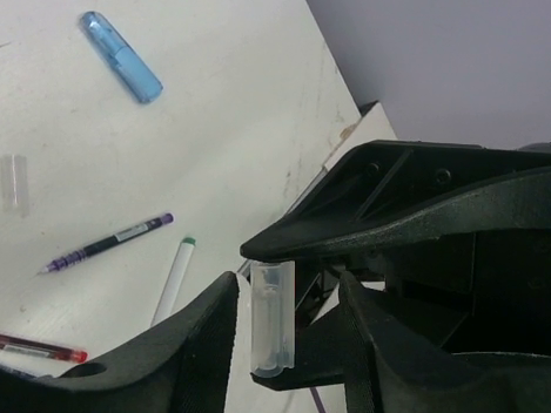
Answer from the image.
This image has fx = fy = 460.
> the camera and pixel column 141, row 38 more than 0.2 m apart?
Yes
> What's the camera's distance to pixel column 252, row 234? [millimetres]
503
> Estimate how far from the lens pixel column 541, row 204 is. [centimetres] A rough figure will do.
14
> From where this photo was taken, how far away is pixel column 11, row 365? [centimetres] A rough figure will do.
32
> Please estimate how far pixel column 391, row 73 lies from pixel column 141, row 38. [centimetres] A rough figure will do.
39
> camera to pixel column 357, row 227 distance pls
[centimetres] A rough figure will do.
15
